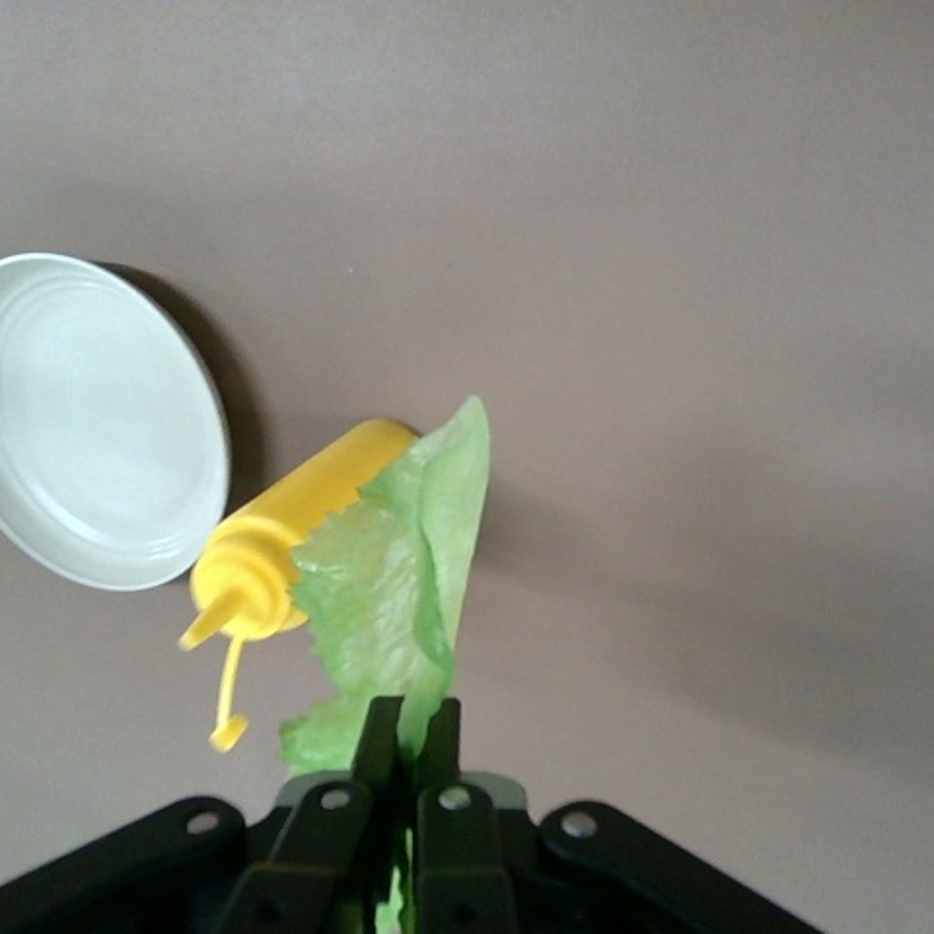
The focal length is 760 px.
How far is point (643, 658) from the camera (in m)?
0.391
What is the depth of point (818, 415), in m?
0.325
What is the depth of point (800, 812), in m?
0.393
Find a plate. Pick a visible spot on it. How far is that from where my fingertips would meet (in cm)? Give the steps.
Where the fingertips would meet: pixel (418, 744), depth ≈ 16.4 cm
Plate: pixel (80, 407), depth ≈ 44.2 cm
Forward = object depth - fingertip depth = 44.2 - 16.4 = 27.8 cm
Right of the fingertips ≈ -21.8 cm
Down from the fingertips ≈ -9.7 cm
Total distance = √(forward² + right² + down²) = √(27.8² + (-21.8)² + (-9.7)²) = 36.6 cm
